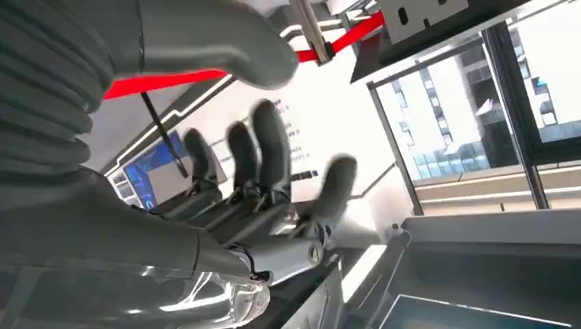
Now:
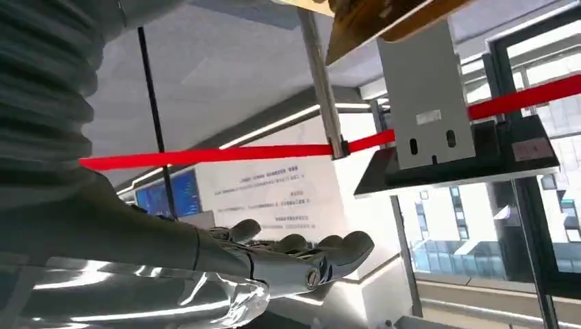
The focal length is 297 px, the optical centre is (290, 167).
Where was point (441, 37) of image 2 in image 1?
out of view
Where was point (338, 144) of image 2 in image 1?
[321, 46]
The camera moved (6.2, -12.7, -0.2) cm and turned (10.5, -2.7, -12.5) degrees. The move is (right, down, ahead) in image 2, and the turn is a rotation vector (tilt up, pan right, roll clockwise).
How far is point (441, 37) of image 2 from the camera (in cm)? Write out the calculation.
Same point in image 1: out of view, so can't triangulate
Estimated depth ≈ 82.6 cm
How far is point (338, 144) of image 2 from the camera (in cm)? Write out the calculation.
Same point in image 1: (321, 46)
Lens distortion: small
Without the rotation = (321, 46) rotated by (-10.5, 2.7, 12.5) degrees = (352, 115)
Shift in y = 115 - 144 = -29 px
Pixels from centre = 115 - 167 = -52 px
Depth = (focal length · move down - pixels from centre · move ahead) / shift = (297 · (-12.7) - (-52) · (-0.2)) / (-29) = (-3771.9 - 10.4) / (-29) = -3782.3 / (-29) = 130.4 cm
